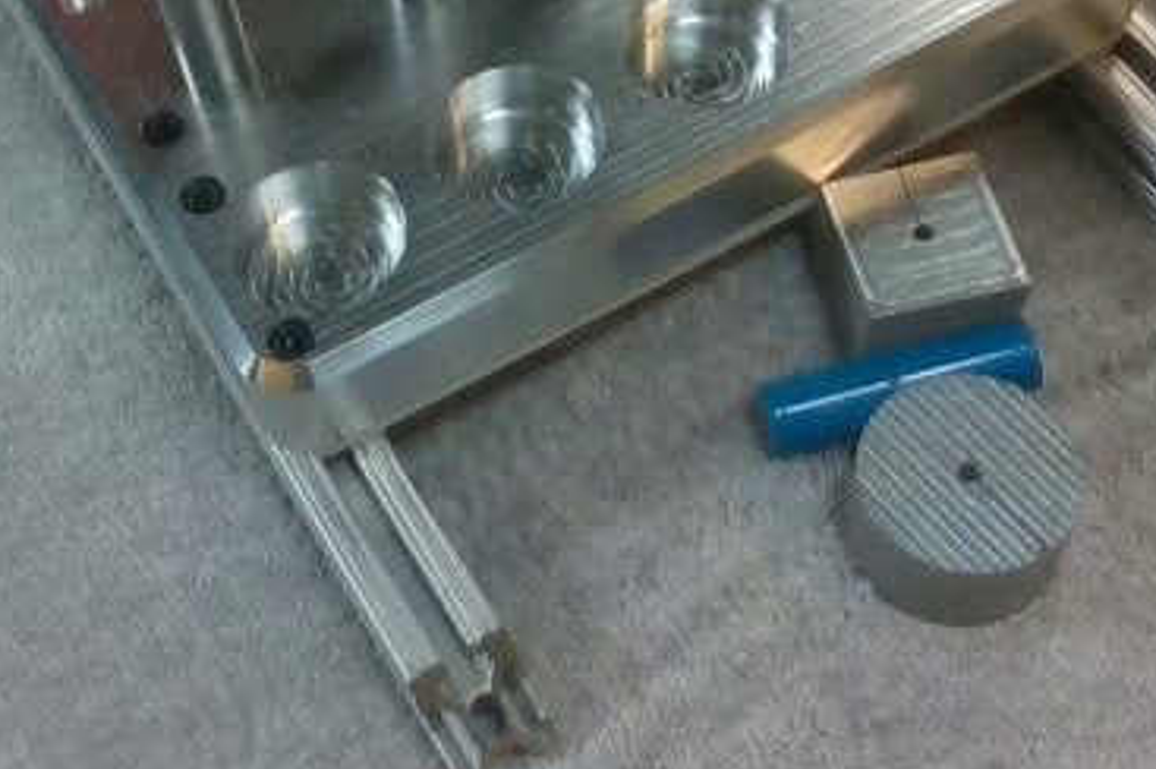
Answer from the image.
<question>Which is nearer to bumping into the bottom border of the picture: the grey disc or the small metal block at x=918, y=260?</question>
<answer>The grey disc</answer>
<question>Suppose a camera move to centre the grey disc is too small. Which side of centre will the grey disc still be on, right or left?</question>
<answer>Right</answer>
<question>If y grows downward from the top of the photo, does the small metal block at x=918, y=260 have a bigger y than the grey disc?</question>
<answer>No</answer>
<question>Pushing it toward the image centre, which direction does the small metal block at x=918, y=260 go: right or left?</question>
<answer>Left</answer>
